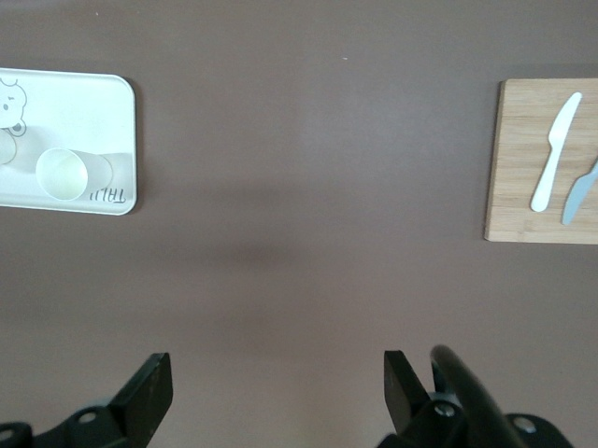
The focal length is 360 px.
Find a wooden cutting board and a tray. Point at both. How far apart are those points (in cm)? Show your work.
Wooden cutting board: pixel (530, 105), depth ≈ 51.9 cm
Tray: pixel (50, 109), depth ≈ 57.5 cm
Difference in the image plane ≈ 73.4 cm
Depth difference = 57.5 - 51.9 = 5.6 cm
Total distance = sqrt(difference in the image plane^2 + depth difference^2) = sqrt(73.4^2 + 5.6^2) = 73.6 cm
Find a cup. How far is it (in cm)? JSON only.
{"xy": [67, 173], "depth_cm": 55.3}
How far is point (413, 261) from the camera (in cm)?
58.5
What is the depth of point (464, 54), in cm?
52.1
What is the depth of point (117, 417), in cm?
11.1
